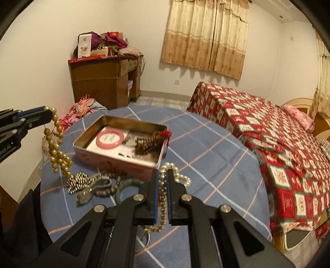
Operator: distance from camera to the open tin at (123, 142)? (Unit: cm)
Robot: Approximately 33.1 centimetres.
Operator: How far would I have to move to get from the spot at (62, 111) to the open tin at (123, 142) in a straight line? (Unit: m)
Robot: Approximately 1.206 metres.
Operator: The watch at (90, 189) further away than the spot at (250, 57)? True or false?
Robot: False.
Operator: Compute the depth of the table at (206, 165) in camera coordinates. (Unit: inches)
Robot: Approximately 11.8 inches.
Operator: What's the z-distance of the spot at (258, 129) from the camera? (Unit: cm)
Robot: Approximately 50.9 centimetres.
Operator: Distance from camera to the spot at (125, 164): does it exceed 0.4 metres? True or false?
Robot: False.
